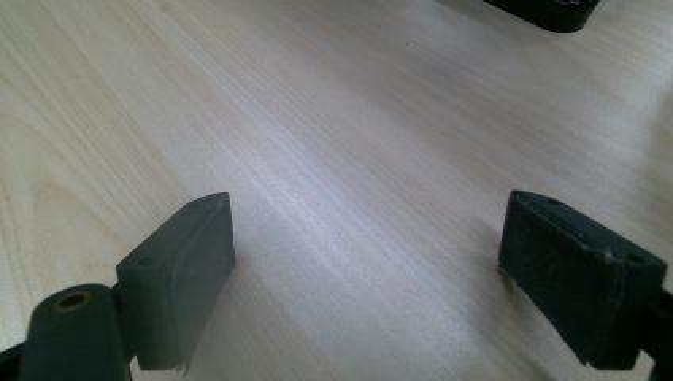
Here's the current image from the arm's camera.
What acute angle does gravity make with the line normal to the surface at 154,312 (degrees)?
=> ~40 deg
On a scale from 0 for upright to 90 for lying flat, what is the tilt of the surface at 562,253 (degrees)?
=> ~4 deg
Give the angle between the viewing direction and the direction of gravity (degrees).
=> ~29 deg
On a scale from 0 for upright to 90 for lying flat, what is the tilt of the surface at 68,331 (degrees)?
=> ~53 deg
